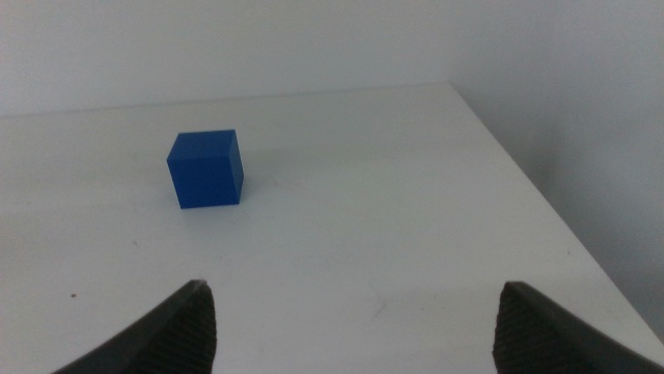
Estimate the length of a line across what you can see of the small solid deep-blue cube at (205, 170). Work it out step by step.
Physical size: about 6.8 cm
Edge pixels: (202, 132), (208, 206)
Apparent size = sqrt((208 - 202)^2 + (206 - 132)^2) = 74 px
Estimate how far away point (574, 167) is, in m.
0.60
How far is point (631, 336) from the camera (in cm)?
27.6
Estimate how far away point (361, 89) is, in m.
0.64
